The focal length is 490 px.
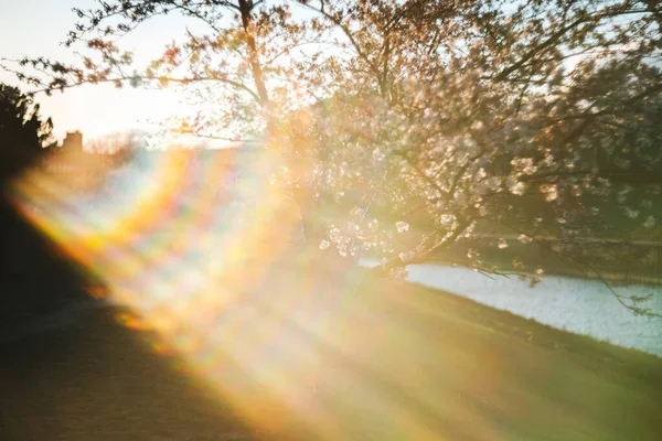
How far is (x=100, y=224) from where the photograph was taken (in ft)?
64.1

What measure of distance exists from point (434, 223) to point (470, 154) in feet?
8.78

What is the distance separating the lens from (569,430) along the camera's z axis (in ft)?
28.6

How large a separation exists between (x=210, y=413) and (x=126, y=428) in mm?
1287

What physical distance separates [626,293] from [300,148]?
1550 centimetres

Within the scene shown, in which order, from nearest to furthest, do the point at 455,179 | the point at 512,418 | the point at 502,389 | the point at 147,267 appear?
the point at 455,179 < the point at 512,418 < the point at 502,389 < the point at 147,267

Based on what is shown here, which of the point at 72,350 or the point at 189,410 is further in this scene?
the point at 72,350

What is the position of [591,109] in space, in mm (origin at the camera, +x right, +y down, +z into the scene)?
(4081, -1734, 7684)

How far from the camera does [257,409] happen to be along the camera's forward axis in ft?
25.3

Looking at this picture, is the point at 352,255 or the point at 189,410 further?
the point at 352,255

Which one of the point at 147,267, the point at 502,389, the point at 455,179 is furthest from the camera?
the point at 147,267

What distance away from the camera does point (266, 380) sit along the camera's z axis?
363 inches

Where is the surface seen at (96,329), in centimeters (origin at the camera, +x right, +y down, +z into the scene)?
(-551, 255, 1155)

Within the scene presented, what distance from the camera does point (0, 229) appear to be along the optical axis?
41.0 feet

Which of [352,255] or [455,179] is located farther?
[352,255]

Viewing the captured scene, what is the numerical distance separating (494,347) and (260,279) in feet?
28.4

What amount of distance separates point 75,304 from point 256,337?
227 inches

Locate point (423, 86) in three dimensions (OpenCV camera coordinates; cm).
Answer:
(141, -206, 754)

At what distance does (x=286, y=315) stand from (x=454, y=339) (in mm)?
5866

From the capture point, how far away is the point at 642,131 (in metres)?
7.97

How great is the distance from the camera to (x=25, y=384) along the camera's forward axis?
7578 millimetres

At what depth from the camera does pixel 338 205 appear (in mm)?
8695

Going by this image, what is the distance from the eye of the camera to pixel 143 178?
27484mm
